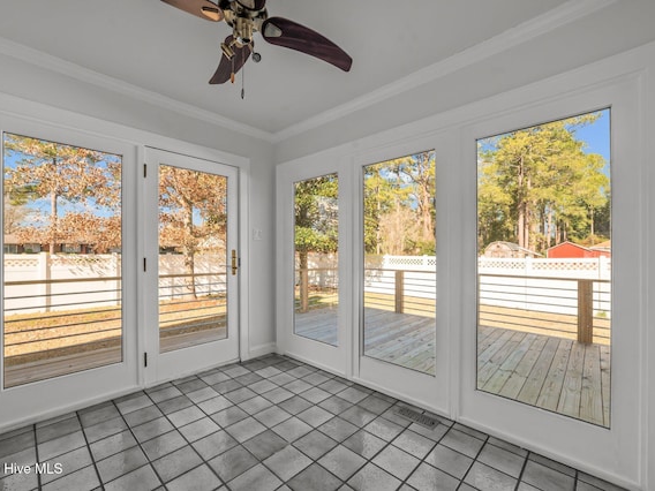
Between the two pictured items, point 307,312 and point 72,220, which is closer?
point 72,220

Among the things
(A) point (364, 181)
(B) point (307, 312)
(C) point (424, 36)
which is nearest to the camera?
(C) point (424, 36)

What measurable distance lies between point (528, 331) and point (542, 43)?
178cm

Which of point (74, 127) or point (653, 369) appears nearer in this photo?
point (653, 369)

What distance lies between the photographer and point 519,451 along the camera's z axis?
1.96 metres

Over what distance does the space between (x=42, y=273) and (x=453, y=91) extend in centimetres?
329

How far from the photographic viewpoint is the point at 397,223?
275 centimetres

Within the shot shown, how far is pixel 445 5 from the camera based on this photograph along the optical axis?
5.99 feet

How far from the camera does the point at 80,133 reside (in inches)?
97.6

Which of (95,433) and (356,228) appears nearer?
(95,433)

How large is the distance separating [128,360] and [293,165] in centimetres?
241

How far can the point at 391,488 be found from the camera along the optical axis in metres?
1.66

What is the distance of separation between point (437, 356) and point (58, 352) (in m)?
2.90

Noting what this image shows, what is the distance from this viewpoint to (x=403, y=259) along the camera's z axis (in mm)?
2696

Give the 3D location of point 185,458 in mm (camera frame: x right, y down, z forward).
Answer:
(-833, 1245, 1883)

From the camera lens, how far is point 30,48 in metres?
2.19

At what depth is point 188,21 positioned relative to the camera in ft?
6.45

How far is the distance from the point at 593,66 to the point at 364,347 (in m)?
2.50

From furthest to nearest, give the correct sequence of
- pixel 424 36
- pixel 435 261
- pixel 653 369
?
pixel 435 261, pixel 424 36, pixel 653 369

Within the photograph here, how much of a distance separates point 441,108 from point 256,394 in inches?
107

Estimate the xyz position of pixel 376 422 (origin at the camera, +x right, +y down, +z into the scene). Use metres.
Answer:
(0.35, 1.26, 2.29)

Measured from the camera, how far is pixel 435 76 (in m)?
2.43

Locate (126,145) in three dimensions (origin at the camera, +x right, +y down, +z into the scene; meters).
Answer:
(-1.70, -0.84, 2.71)
